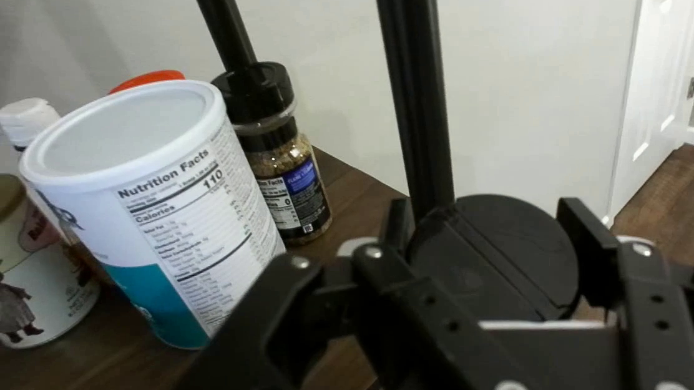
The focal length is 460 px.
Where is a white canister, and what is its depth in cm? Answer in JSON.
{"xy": [134, 167], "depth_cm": 21.3}
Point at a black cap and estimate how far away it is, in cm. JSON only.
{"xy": [256, 89], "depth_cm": 28.8}
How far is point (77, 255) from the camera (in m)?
0.330
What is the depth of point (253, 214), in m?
0.283
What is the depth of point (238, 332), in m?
0.091
